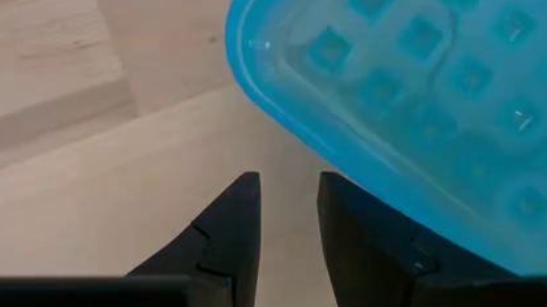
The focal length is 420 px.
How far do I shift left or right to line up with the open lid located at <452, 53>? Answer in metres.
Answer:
Right by 0.05 m.
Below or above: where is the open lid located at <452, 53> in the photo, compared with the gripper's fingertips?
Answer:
Above.
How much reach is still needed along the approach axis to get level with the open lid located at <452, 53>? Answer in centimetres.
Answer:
2 cm.
